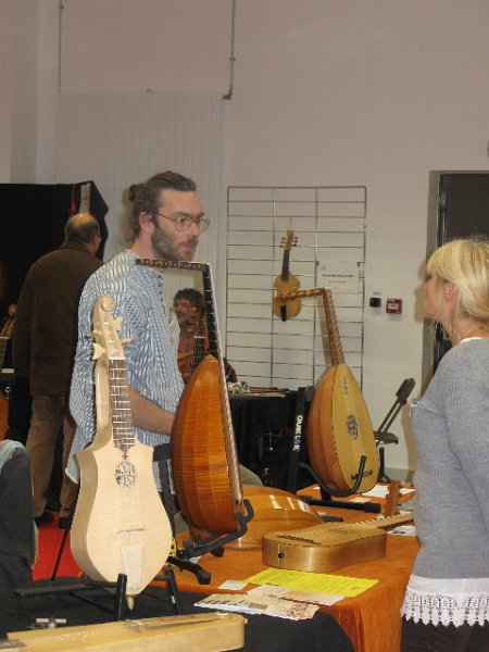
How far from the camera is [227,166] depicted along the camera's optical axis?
7.26m

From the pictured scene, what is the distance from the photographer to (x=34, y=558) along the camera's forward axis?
7.86 feet

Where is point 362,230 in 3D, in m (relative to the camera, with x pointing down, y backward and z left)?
(-0.68, -6.89, -0.84)

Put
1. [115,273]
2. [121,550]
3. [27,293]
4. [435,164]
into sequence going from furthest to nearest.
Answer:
[435,164]
[27,293]
[115,273]
[121,550]

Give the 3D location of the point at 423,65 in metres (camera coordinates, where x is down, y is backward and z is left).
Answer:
(-1.81, -6.71, -1.24)

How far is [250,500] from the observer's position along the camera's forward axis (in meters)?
2.72

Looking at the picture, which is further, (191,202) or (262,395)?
(262,395)

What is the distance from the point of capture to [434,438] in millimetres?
2023

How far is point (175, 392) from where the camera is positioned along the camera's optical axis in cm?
248

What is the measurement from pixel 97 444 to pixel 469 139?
17.7 ft

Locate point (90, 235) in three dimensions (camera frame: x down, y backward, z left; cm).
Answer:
(-50, -531, 85)

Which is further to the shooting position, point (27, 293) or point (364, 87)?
point (364, 87)

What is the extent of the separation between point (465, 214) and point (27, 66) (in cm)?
361

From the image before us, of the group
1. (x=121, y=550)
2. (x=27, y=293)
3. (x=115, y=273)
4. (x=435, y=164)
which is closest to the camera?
(x=121, y=550)

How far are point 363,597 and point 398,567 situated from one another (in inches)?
14.1

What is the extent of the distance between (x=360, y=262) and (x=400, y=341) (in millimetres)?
632

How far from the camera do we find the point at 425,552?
2035 mm

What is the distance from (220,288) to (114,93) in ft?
5.64

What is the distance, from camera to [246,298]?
7.18 m

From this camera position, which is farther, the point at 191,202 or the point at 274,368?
the point at 274,368

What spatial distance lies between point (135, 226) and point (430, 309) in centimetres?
85

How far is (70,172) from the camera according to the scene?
7.60 metres

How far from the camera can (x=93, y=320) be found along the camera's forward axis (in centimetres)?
187
